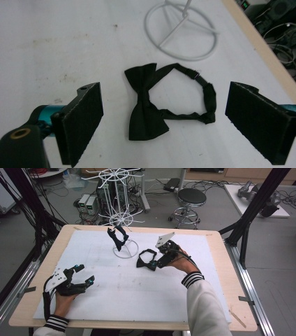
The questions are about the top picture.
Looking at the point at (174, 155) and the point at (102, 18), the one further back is the point at (102, 18).
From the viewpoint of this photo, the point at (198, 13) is 306 millimeters away.
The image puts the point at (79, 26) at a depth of 239 millimeters.
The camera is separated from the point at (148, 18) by 270 millimeters.
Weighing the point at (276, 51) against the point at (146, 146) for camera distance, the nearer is the point at (146, 146).
